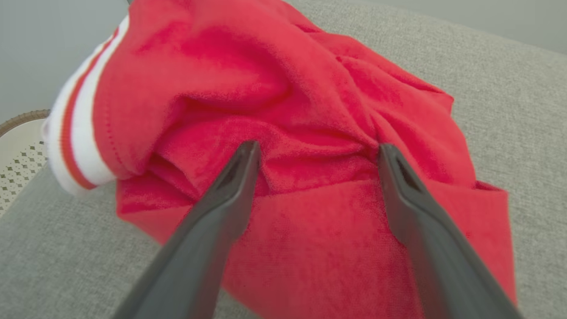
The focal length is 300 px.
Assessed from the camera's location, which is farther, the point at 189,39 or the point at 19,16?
the point at 19,16

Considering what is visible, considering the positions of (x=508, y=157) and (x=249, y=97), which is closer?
(x=249, y=97)

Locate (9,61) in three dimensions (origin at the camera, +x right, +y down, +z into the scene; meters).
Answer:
(-0.376, -0.134, 0.412)

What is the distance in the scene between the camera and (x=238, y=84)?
116 millimetres

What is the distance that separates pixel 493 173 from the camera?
15.5 cm

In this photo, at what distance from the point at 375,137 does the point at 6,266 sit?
0.183m

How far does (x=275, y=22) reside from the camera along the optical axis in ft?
0.373

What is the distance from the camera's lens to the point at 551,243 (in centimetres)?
13.6

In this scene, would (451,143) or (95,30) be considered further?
(95,30)

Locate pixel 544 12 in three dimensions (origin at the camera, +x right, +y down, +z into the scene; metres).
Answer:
(0.440, -0.247, 0.434)

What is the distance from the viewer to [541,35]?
465mm

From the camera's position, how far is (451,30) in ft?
0.700

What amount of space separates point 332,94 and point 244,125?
38 millimetres

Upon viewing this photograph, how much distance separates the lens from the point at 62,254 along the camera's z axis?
0.149 metres

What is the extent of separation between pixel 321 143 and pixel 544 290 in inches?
4.89

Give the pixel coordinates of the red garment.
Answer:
(285, 79)

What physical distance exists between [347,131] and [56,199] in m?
0.156

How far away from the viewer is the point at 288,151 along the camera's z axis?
118 millimetres
